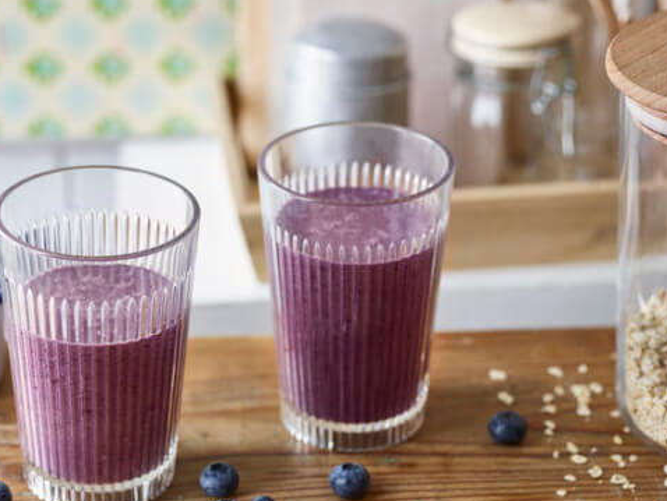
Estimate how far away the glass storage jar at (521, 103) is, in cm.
104.5
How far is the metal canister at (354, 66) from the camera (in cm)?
100.5
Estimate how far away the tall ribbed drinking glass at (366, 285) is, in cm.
74.2
